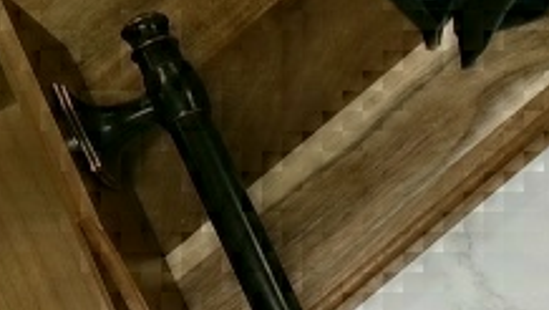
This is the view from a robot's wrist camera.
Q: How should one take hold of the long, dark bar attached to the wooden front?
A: Grip it firmly around its straight section.
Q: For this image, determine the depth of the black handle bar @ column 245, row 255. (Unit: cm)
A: 36.1 cm
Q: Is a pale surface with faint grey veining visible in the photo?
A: Yes, a pale surface with faint grey veining is visible.
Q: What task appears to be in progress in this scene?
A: The gripper appears to be approaching a bar-shaped handle, possibly to open or close a drawer.
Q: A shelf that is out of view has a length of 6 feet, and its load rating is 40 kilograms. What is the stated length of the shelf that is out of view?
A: 6 feet
